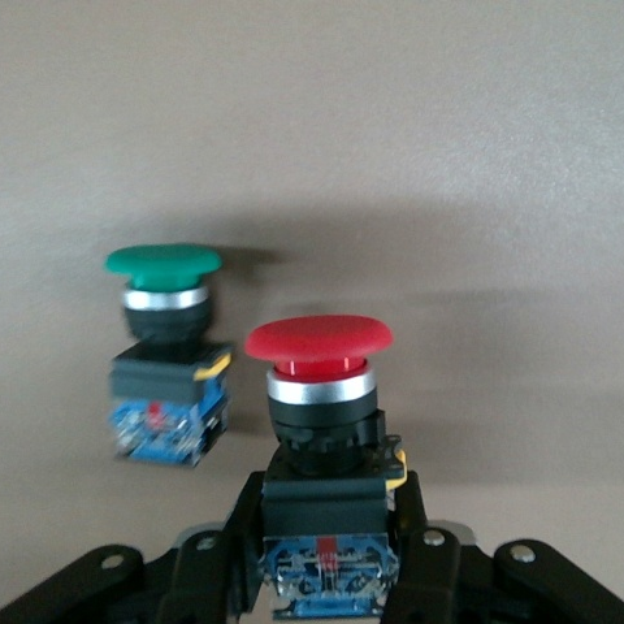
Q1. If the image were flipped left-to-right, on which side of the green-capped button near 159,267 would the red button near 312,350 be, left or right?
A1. Left.

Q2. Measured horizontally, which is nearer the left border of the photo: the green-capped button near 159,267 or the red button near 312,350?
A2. The green-capped button.

